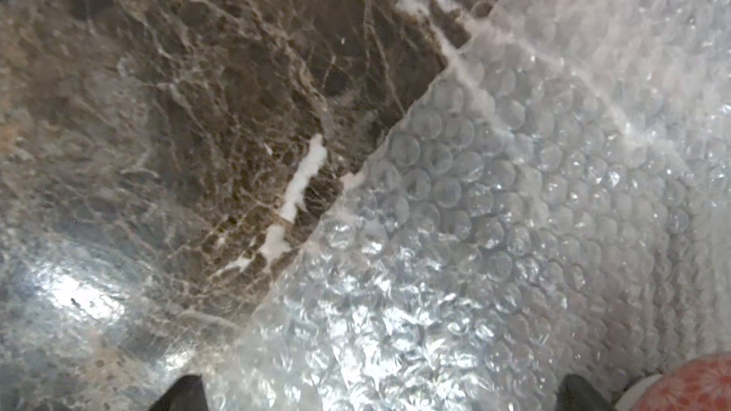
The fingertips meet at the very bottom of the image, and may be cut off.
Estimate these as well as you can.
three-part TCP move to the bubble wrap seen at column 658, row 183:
Right by 112 mm; up by 1 mm; forward by 87 mm.
